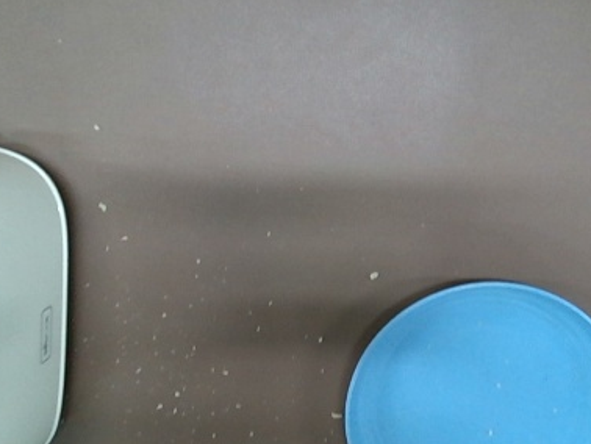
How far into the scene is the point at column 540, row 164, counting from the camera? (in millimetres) 403 millimeters
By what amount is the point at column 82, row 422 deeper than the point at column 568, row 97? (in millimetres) 69 millimeters
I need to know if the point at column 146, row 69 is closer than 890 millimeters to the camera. Yep
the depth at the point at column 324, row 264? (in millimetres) 427 millimeters
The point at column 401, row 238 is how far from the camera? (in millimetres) 419 millimeters
